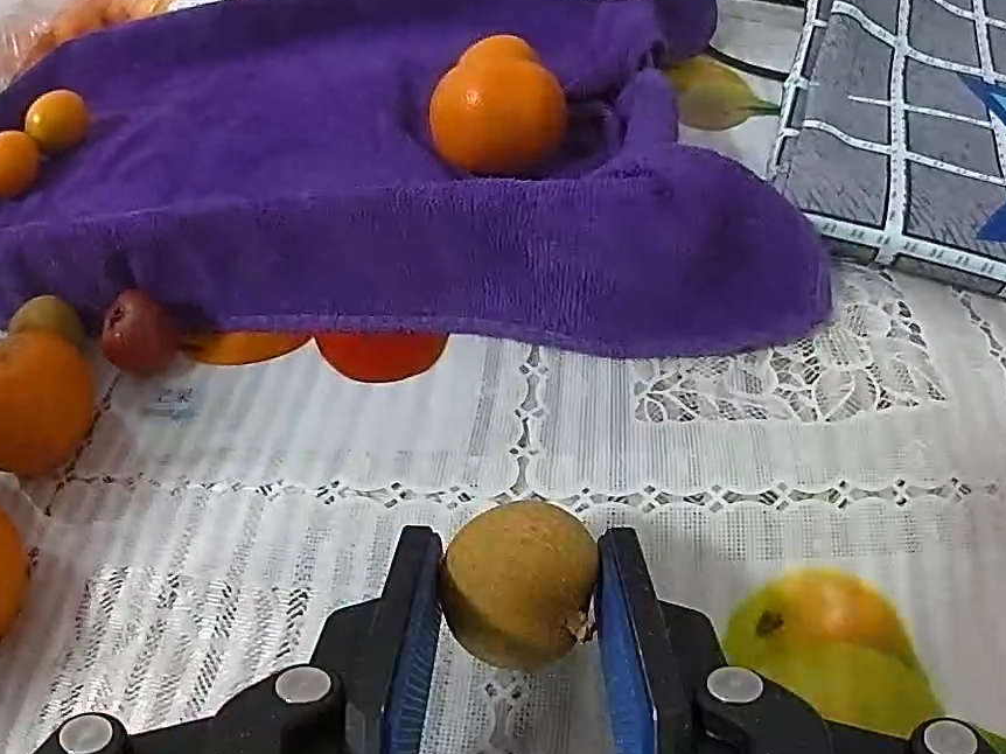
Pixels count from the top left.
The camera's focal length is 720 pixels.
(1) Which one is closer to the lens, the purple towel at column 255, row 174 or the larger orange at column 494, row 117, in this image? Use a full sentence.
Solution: Of the purple towel at column 255, row 174 and the larger orange at column 494, row 117, the lower depth value goes to the larger orange.
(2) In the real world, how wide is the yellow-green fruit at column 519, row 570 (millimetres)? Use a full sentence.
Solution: Measured across, the yellow-green fruit at column 519, row 570 comes to 23 millimetres.
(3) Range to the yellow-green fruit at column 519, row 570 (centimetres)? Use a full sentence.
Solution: From where the picture was taken, the yellow-green fruit at column 519, row 570 is about 10.3 centimetres away.
